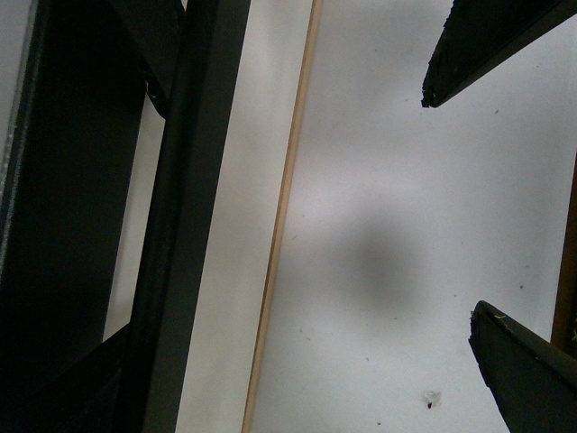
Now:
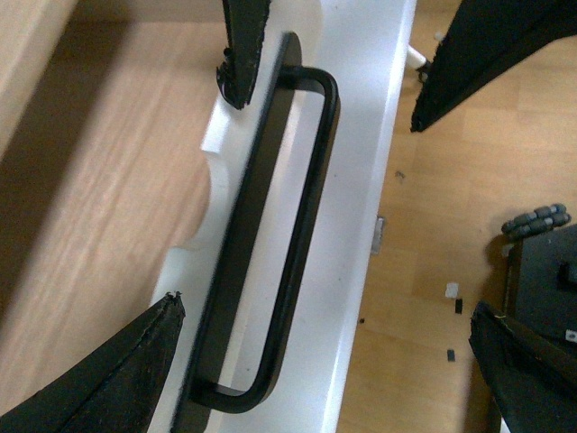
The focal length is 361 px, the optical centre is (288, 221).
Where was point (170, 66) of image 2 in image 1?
out of view
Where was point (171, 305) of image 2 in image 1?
on the gripper
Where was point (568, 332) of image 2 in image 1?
out of view
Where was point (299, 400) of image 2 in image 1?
out of view
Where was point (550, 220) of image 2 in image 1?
out of view
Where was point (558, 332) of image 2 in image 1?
out of view
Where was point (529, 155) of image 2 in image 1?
out of view
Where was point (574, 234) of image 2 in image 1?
out of view
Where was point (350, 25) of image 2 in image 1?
out of view
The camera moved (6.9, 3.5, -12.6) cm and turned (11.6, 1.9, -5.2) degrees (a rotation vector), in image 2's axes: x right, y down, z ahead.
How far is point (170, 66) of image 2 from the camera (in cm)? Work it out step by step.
In image 1: out of view, so can't triangulate
Depth ≈ 25.4 cm
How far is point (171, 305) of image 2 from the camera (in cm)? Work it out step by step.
In image 1: it moves with the camera, so can't triangulate
Depth ≈ 9.4 cm
